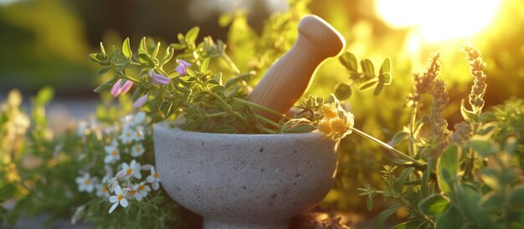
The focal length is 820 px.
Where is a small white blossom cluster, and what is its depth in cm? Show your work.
Pixel: (115, 161)
Edges: (112, 211), (126, 115)
Apparent span = √((126 − 112)² + (211 − 115)²) = 97 px
True span ≈ 8.5 cm
Depth = focal length × true span / apparent span = 820 × 8.5 / 97 = 71.9 cm
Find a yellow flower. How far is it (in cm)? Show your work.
Pixel: (336, 121)
Edges: (323, 105), (345, 135)
Apparent span = √((345 − 323)² + (135 − 105)²) = 37 px
True span ≈ 2.6 cm
Depth = focal length × true span / apparent span = 820 × 2.6 / 37 = 57.6 cm
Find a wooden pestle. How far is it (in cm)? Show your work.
Pixel: (296, 66)
Edges: (259, 114), (330, 25)
Apparent span = √((330 − 259)² + (114 − 25)²) = 114 px
True span ≈ 8.9 cm
Depth = focal length × true span / apparent span = 820 × 8.9 / 114 = 64.0 cm
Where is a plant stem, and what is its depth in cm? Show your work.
Pixel: (390, 148)
Edges: (351, 128), (424, 166)
Apparent span = √((424 − 351)² + (166 − 128)²) = 82 px
True span ≈ 6.0 cm
Depth = focal length × true span / apparent span = 820 × 6.0 / 82 = 60.0 cm
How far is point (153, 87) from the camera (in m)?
0.60
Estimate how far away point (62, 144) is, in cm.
84.0
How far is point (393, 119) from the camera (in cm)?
79.9
